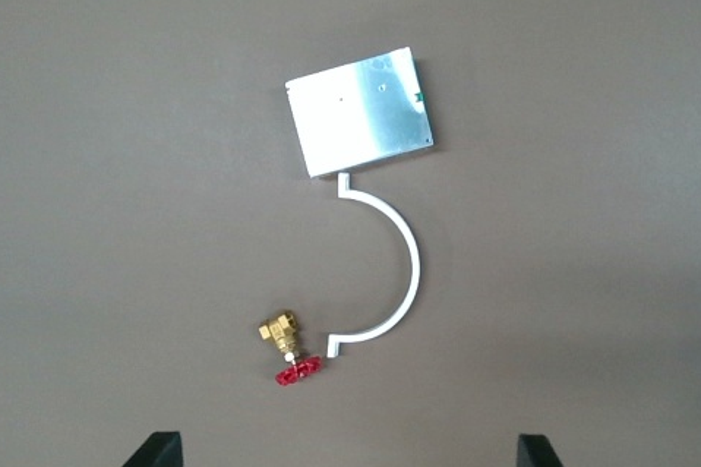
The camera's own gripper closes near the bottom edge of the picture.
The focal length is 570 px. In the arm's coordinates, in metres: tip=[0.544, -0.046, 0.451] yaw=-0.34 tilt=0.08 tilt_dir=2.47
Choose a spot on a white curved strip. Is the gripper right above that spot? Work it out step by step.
White curved strip: at (346, 192)
Where the gripper would land: (408, 281)
Error right in the image ≈ -0.063 m
Error up in the image ≈ 0.097 m
Image right, in the arm's axes = (cos(yaw), sin(yaw)) = (cos(-0.34), sin(-0.34)) = (0.943, -0.333)
Image up, in the arm's axes = (-sin(yaw), cos(yaw)) = (0.333, 0.943)
Move = error right × image right + error up × image up = -0.063 × (0.943, -0.333) + 0.097 × (0.333, 0.943) = (-0.027, 0.112) m
New position = tip + move = (0.544, -0.046) + (-0.027, 0.112) = (0.517, 0.066) m
Distance to move = √((-0.027)² + 0.112²) = 0.115 m
Lined up (within 0.02 m)? 0.115 ≥ 0.02, so no
